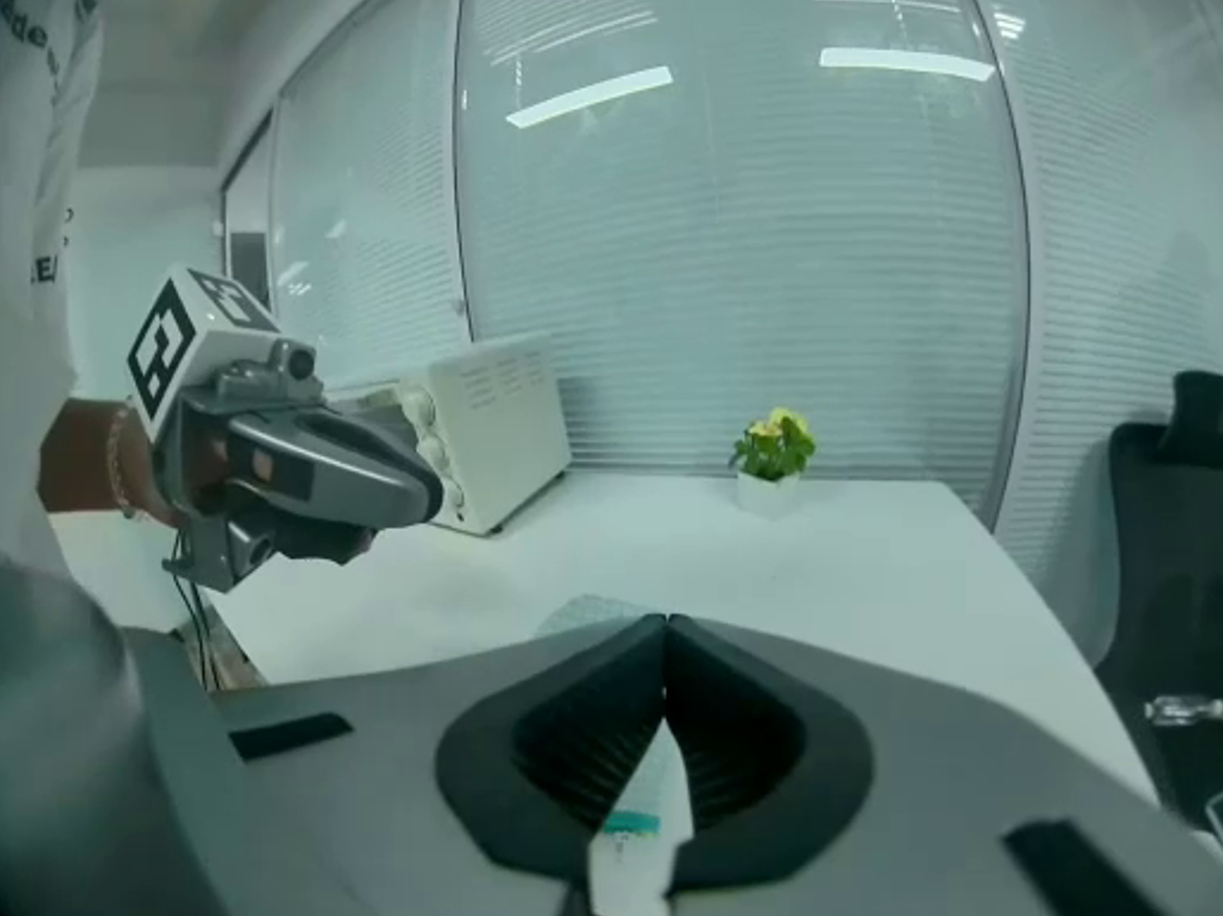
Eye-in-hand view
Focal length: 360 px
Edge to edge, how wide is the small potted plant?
Approx. 9.5 centimetres
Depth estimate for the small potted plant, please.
Approx. 45.7 centimetres
